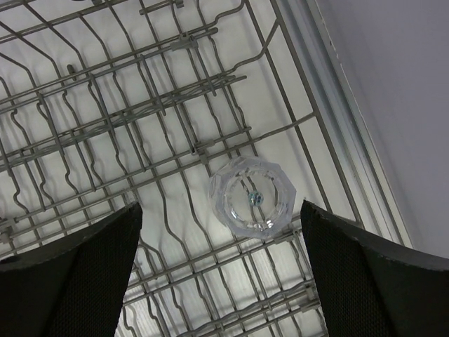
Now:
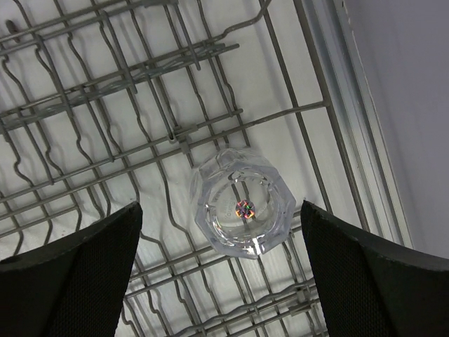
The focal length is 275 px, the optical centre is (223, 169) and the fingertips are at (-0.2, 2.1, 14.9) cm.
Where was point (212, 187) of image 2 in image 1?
[228, 180]
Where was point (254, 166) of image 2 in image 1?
[260, 163]
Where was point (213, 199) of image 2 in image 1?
[229, 190]
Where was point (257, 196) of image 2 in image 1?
[264, 188]
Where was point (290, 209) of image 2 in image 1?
[292, 201]
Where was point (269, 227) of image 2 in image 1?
[275, 213]
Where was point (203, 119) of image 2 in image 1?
[218, 135]
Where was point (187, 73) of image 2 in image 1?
[205, 99]
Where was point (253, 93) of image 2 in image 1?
[259, 114]
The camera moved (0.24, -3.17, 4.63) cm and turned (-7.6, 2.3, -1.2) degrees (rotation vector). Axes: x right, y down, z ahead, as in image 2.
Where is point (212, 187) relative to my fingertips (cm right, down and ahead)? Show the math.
Match in image 1: (228, 180)
Lens distortion: small
With the camera's turn undone = (228, 180) rotated by (7.6, -2.3, 1.2) degrees = (217, 143)
Shift in y = 143 - 187 = -44 px
Pixels from centre = 143 - 169 = -26 px
Depth = (focal length * move down - pixels from centre * move ahead) / shift = (275 * (-3.17) - (-26) * 4.63) / (-44) = (-871.75 - (-120.38)) / (-44) = -751.37 / (-44) = 17.1 cm
Right of the camera = (x - centre x) * depth / focal length = (212 - 223) * 17.1 / 275 = -0.7 cm
Down from the camera = (y - centre y) * depth / focal length = (187 - 169) * 17.1 / 275 = 1.1 cm
Offset = (right, down, depth) - fingertips = (-0.7, 1.1, 17.1) - (-0.2, 2.1, 14.9) = (-0.5, -1.0, 2.2) cm
Between the fingers? no
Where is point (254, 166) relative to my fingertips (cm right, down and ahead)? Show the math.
Match in image 1: (260, 163)
Lens distortion: small
With the camera's turn undone = (260, 163) rotated by (7.6, -2.3, 1.2) degrees = (250, 127)
Shift in y = 127 - 166 = -39 px
Pixels from centre = 127 - 169 = -42 px
Depth = (focal length * move down - pixels from centre * move ahead) / shift = (275 * (-3.17) - (-42) * 4.63) / (-39) = (-871.75 - (-194.46)) / (-39) = -677.29 / (-39) = 17.4 cm
Right of the camera = (x - centre x) * depth / focal length = (254 - 223) * 17.4 / 275 = 2.0 cm
Down from the camera = (y - centre y) * depth / focal length = (166 - 169) * 17.4 / 275 = -0.2 cm
Offset = (right, down, depth) - fingertips = (2.0, -0.2, 17.4) - (-0.2, 2.1, 14.9) = (2.2, -2.3, 2.5) cm
Between the fingers? no
